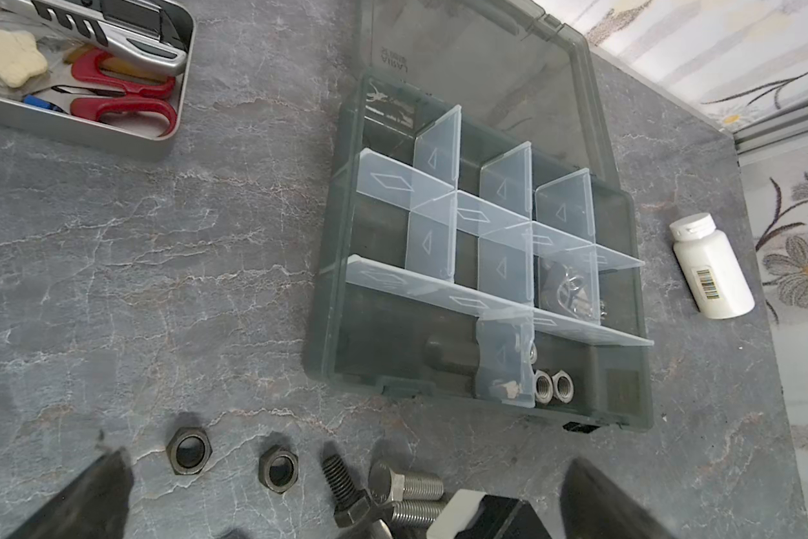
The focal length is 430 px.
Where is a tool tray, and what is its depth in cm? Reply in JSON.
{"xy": [482, 218], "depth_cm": 32.9}
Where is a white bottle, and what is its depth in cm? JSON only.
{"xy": [702, 247], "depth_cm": 47.9}
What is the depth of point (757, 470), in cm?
49.4
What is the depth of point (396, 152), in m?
0.349
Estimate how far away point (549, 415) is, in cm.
30.3
